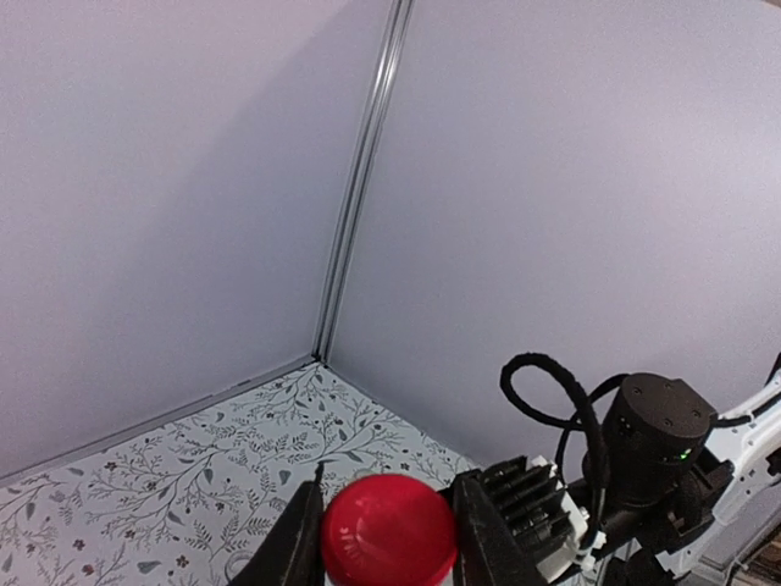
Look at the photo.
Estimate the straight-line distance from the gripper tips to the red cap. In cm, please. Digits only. 1.4
